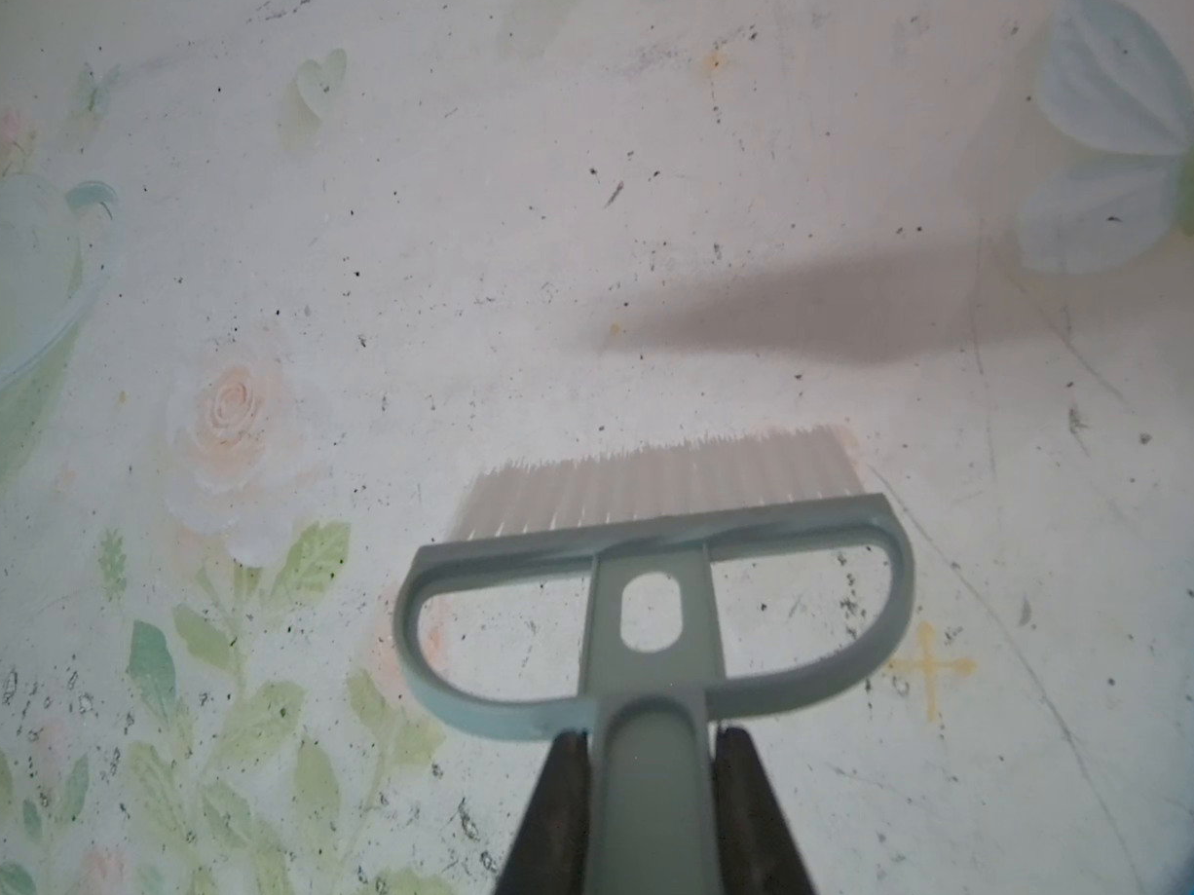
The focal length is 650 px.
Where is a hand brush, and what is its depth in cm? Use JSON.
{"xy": [661, 869], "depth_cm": 6.7}
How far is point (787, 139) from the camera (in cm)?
23.3
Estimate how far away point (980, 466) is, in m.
0.199
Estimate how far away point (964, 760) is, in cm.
19.2
